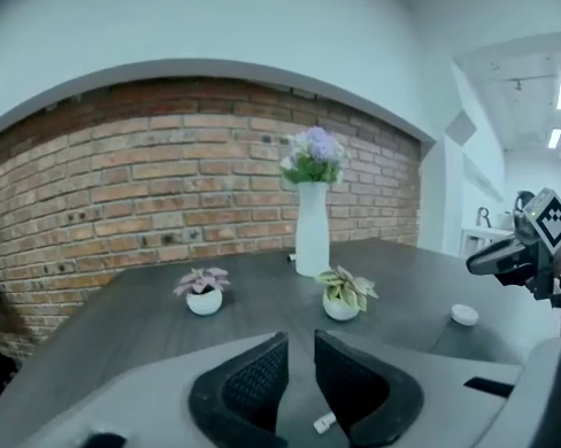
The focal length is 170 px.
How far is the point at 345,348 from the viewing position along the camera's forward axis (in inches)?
2.89

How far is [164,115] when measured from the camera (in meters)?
0.529

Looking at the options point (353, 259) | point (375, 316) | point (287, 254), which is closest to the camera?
point (375, 316)

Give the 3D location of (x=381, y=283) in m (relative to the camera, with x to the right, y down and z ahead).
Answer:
(0.242, 0.139, 0.361)

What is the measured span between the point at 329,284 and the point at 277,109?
71.2 centimetres

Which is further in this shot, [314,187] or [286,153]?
[286,153]

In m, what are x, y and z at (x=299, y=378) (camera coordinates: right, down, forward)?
(0.018, 0.171, 0.148)

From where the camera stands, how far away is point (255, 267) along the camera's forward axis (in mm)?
516

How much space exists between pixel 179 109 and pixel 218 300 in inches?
26.17

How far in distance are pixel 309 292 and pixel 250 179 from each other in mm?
475

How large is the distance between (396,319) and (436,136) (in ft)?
4.416

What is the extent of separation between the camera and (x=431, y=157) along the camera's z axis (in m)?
0.945

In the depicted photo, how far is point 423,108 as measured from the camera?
81.6 centimetres

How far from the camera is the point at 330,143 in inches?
13.00

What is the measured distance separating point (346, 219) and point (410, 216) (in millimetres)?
607

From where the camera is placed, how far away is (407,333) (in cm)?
18.8

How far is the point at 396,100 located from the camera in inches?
28.24

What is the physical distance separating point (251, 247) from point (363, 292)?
0.510 metres

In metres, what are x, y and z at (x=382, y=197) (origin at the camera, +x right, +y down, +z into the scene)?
(0.577, -0.167, 0.903)

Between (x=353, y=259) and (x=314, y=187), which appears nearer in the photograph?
(x=314, y=187)

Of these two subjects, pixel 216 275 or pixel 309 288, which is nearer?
pixel 216 275

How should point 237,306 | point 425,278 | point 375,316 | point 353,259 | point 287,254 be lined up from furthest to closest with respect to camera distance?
point 287,254, point 353,259, point 425,278, point 237,306, point 375,316

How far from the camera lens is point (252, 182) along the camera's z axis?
0.660 metres
